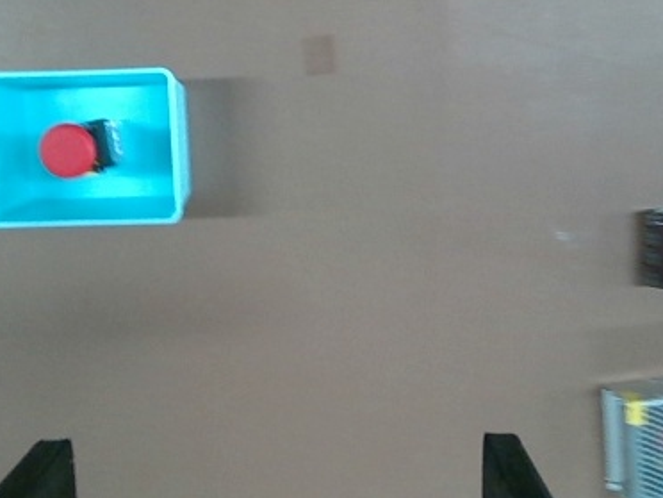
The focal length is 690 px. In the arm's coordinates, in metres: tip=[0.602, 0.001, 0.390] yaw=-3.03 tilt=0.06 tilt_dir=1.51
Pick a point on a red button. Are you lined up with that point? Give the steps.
Red button: pixel (68, 152)
Going straight down, the gripper lands at: (318, 198)
Gap right in the image ≈ -0.170 m
Gap up in the image ≈ 0.046 m
Image right, in the arm's axes = (cos(yaw), sin(yaw)) = (cos(-3.03), sin(-3.03)) = (-0.994, -0.111)
Image up, in the arm's axes = (-sin(yaw), cos(yaw)) = (0.111, -0.994)
Move = gap right · image right + gap up · image up = -0.170 · (-0.994, -0.111) + 0.046 · (0.111, -0.994) = (0.174, -0.027) m
Goal = tip + move = (0.602, 0.001) + (0.174, -0.027) = (0.776, -0.026) m
Distance to move = √(0.174² + (-0.027)²) = 0.176 m
Lined up (within 0.02 m)? 0.176 ≥ 0.02, so no
